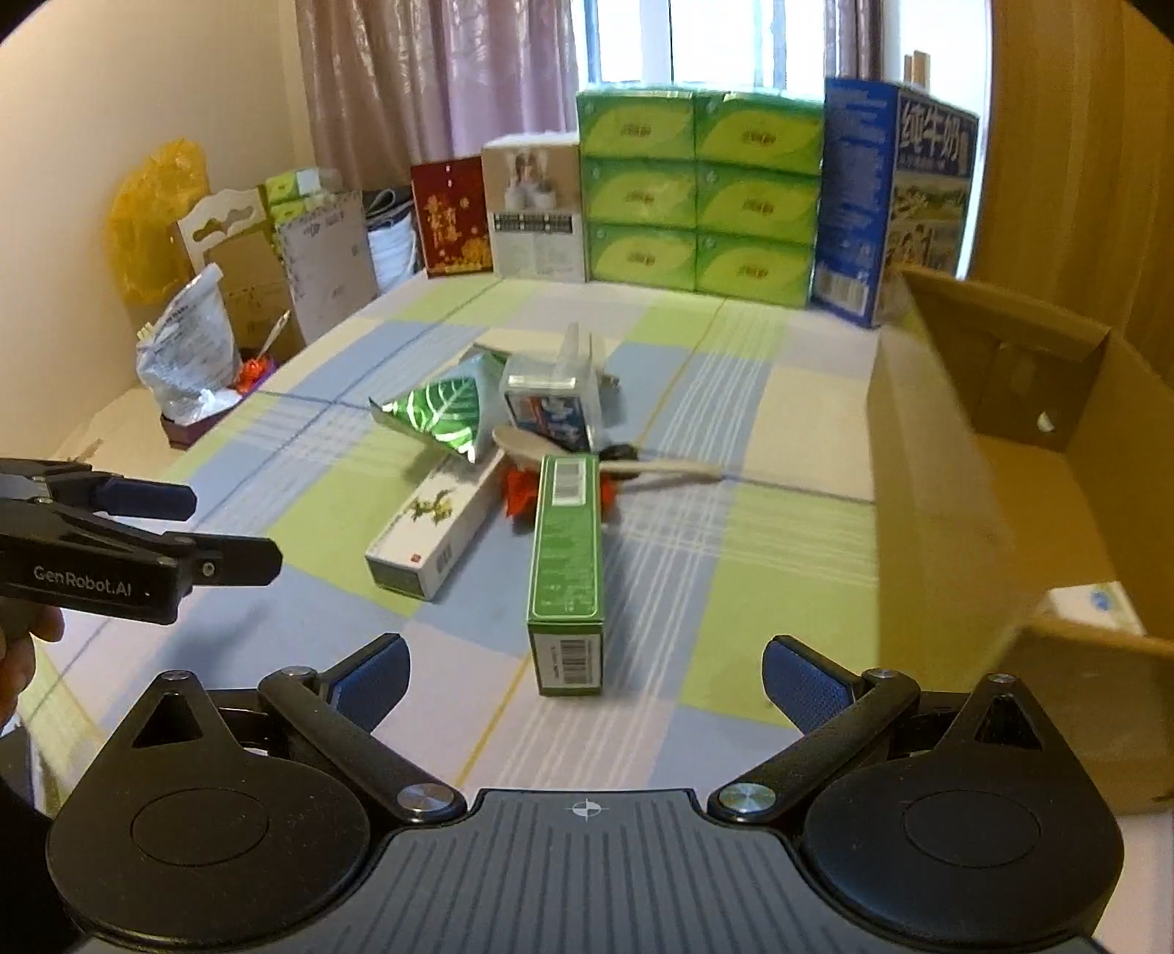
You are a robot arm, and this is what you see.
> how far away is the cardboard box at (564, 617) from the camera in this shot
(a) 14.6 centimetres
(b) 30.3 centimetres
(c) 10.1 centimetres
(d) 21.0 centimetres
(d) 21.0 centimetres
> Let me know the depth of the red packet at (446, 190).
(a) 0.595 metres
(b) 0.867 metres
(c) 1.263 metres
(a) 0.595 metres
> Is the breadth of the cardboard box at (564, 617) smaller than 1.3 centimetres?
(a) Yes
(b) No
(b) No
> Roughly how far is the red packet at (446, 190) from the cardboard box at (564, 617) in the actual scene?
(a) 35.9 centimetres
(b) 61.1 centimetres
(b) 61.1 centimetres
